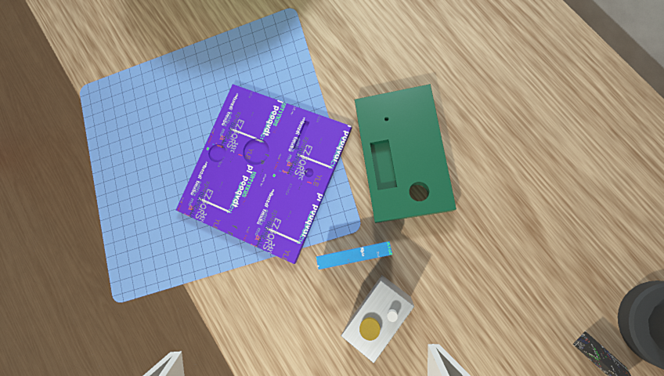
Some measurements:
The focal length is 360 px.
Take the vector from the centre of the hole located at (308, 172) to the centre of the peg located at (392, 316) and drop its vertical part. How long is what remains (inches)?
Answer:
7
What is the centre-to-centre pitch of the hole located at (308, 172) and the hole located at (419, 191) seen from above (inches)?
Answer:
5
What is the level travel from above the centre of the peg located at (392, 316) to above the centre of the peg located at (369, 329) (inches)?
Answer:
1
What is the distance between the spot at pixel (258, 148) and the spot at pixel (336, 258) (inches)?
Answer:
7
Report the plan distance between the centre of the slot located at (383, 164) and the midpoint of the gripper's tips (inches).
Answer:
5
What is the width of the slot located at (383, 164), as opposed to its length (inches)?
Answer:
1
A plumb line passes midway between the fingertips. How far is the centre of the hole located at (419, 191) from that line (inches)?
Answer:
5
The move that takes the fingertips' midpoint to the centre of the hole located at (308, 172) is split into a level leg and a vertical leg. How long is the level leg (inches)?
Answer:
6
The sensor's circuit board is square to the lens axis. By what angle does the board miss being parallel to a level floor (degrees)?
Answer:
13
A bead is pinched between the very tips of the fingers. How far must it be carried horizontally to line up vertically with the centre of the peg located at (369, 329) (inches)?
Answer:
2
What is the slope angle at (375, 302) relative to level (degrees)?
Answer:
0
